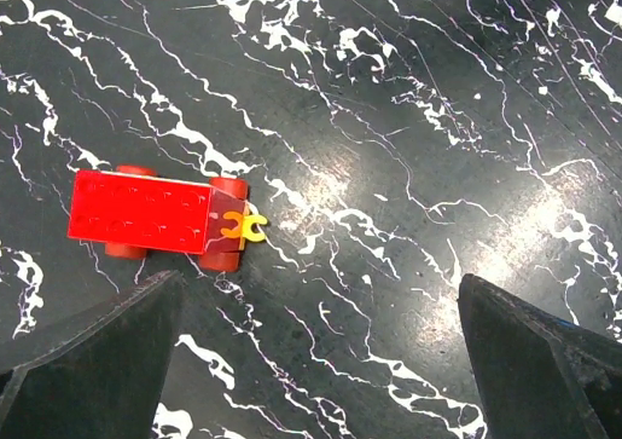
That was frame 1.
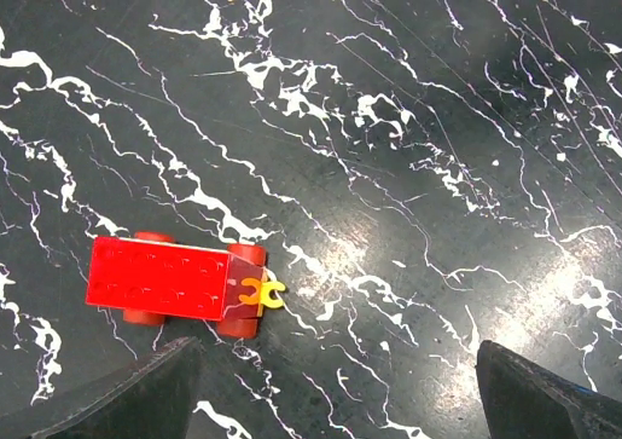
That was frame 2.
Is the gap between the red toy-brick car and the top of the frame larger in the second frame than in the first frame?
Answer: yes
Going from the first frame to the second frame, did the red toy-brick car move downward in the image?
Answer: yes
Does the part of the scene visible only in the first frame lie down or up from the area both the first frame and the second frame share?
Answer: down
